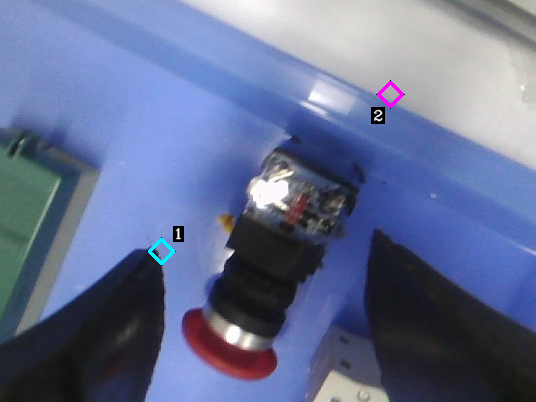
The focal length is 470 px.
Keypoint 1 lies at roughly 21cm from the camera.
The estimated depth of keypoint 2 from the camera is 19cm.
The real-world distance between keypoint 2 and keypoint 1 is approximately 12cm.
